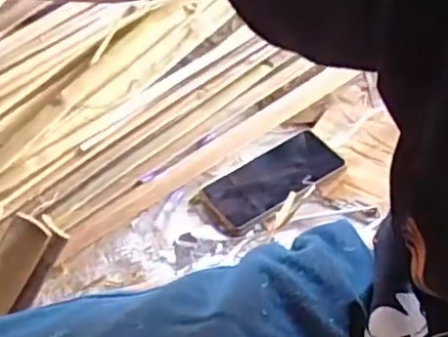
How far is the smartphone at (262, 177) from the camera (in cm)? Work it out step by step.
Edges: (210, 217), (327, 145)
True size across the line of sight ≈ 15.8 cm
Size in the image = √((327 - 210)² + (217 - 145)²) = 137 px
Focal length ≈ 650 px
Depth = focal length · true size / size in the image = 650 · 15.8 / 137 = 75.0 cm
